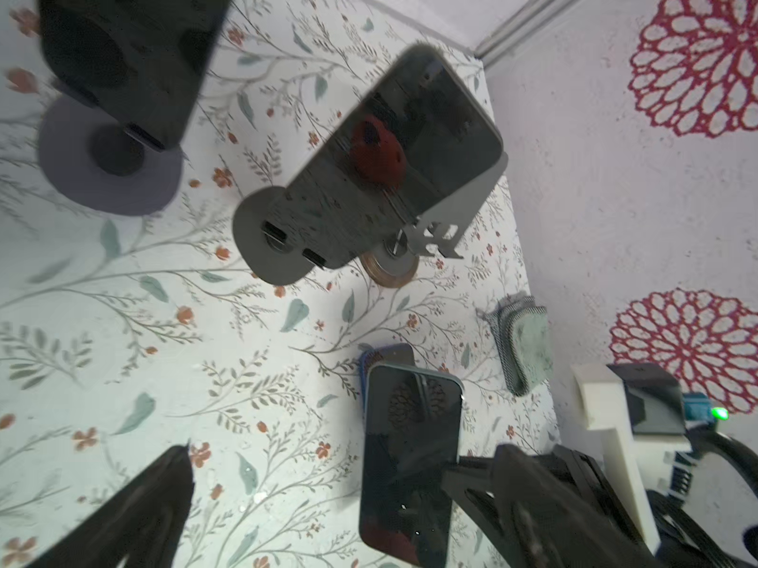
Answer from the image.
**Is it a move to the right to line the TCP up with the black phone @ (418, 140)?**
yes

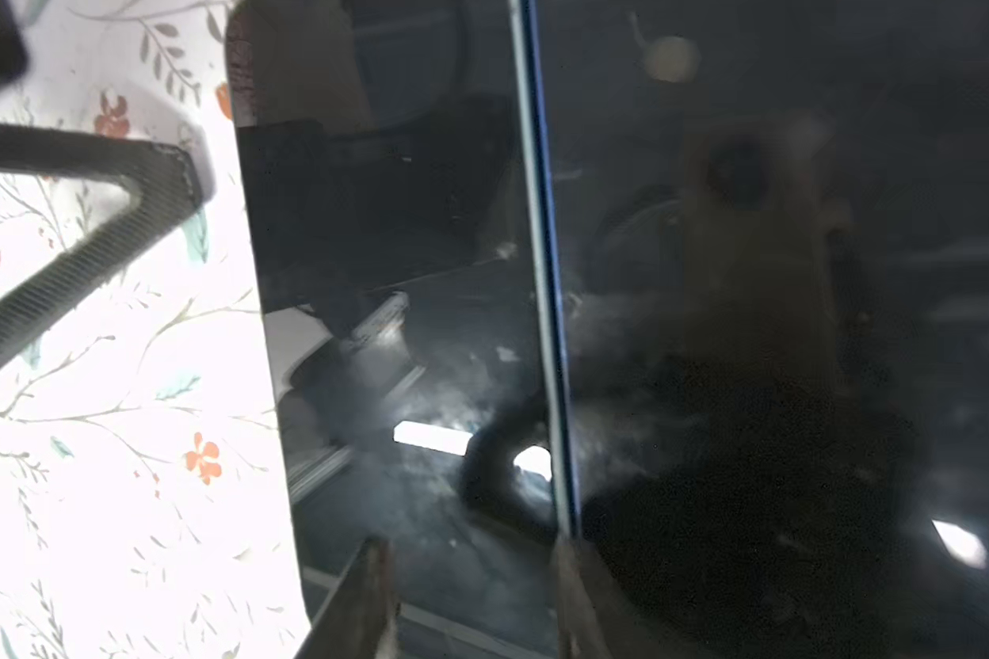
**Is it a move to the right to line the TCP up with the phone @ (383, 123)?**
no

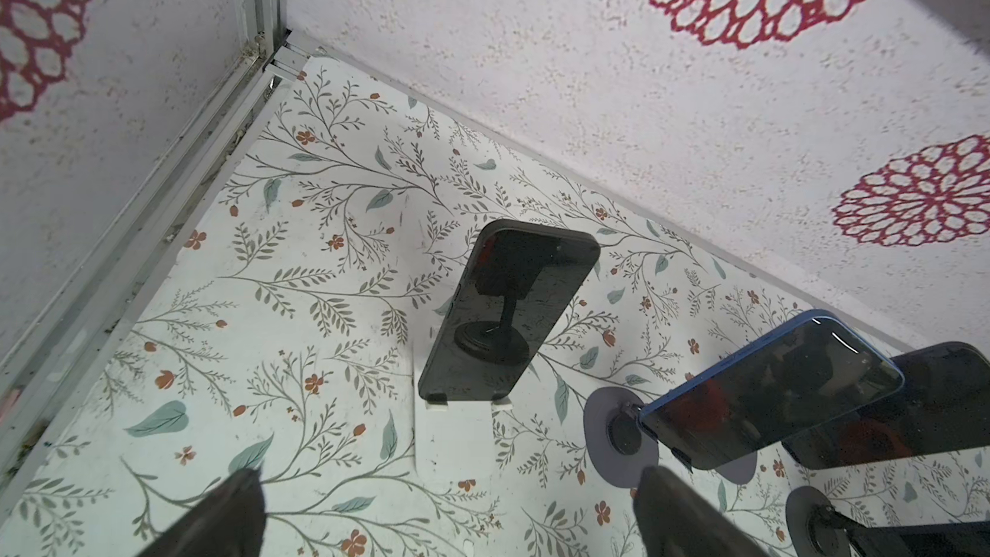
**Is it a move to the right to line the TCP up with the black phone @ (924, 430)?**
yes

